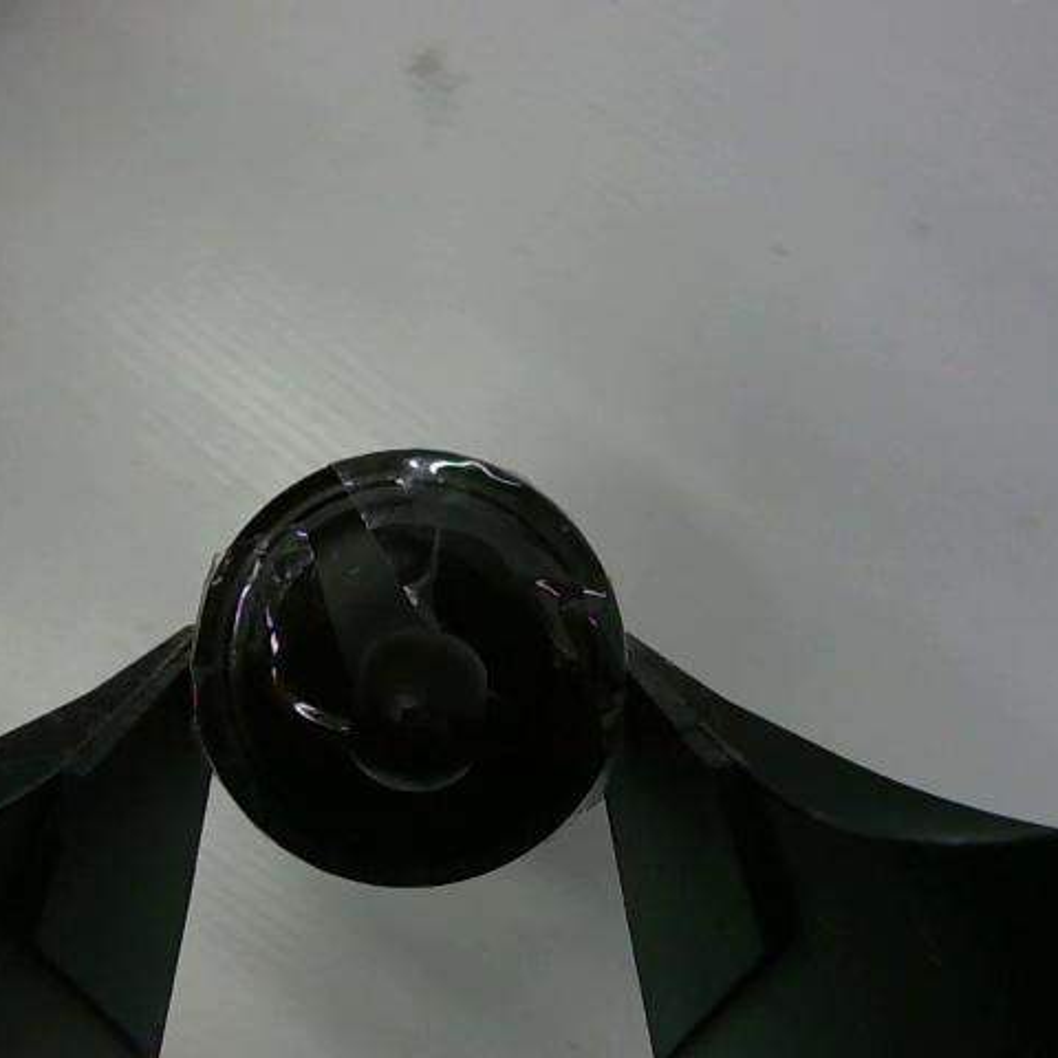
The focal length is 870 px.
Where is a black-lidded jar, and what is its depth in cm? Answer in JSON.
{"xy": [408, 662], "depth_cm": 10.7}
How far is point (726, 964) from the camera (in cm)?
8.2
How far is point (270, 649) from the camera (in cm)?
11.5
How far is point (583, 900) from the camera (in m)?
0.223
